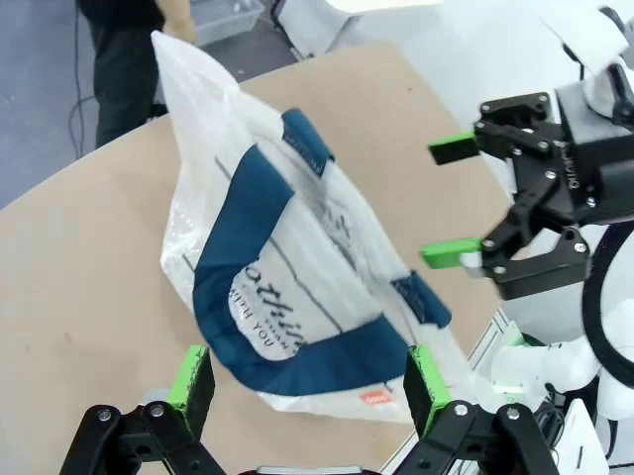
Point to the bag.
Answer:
(287, 287)

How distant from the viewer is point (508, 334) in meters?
0.788

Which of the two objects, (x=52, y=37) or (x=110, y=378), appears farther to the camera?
(x=52, y=37)

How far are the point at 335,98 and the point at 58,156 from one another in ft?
3.948

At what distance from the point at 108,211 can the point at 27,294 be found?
0.492 feet

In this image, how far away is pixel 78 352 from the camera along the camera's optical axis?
338mm

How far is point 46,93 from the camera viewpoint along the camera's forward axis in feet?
3.841

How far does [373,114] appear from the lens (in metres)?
0.617

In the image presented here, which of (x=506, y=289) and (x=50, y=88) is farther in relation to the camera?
(x=50, y=88)

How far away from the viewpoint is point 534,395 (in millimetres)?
633

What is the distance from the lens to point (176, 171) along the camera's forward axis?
1.465 feet

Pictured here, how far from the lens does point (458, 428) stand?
0.082 meters

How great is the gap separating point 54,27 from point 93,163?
1.682m

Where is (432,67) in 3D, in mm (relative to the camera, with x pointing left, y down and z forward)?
(-431, -651, 1181)

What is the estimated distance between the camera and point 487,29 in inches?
37.30

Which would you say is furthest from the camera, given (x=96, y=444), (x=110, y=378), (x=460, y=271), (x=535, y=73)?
(x=535, y=73)

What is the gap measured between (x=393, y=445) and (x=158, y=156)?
1.729 feet

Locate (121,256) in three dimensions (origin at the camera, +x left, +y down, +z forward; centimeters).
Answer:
(23.6, 1.7, 39.0)
